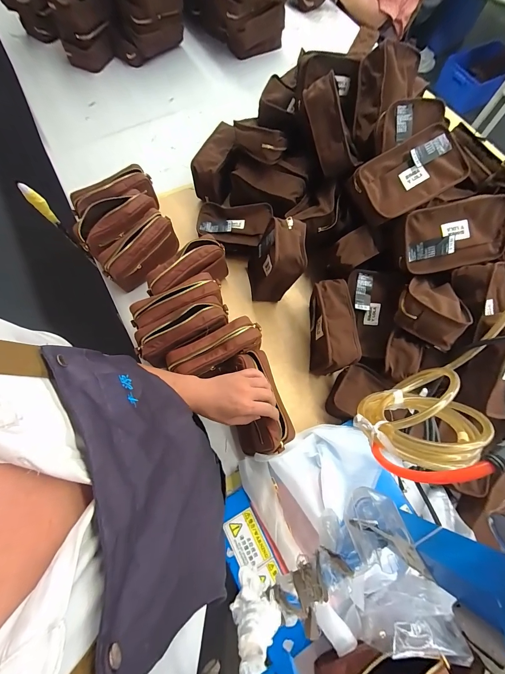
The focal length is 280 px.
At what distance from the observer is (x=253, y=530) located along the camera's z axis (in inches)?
20.33

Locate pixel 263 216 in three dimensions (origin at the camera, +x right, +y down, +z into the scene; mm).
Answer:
(29, -310, 723)

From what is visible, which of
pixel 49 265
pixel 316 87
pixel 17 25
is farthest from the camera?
pixel 49 265

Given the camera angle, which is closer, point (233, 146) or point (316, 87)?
point (316, 87)

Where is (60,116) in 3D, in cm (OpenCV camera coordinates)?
(-60.2, -69.2, 88.2)

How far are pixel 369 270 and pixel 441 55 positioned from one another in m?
2.260

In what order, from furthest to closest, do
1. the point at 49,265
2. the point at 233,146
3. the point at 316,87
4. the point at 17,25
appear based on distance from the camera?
the point at 49,265, the point at 17,25, the point at 233,146, the point at 316,87

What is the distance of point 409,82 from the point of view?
0.630m

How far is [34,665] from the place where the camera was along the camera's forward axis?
127 mm

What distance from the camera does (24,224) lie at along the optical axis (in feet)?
5.136

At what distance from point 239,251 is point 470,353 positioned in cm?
53.5

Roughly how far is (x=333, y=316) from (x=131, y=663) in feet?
1.717

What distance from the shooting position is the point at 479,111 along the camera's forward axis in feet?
5.853

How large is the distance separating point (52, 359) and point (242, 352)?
36.4 cm

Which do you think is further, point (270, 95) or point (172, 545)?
point (270, 95)

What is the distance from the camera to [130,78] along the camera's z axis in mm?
937

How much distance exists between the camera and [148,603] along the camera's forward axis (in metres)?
0.209

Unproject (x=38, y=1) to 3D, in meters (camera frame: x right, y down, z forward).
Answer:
(-0.625, -0.980, 0.821)

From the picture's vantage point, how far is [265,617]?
1.098ft

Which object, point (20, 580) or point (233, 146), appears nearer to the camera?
point (20, 580)

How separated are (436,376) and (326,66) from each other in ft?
2.368

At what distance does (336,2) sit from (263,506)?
1604 millimetres

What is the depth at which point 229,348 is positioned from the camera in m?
0.548
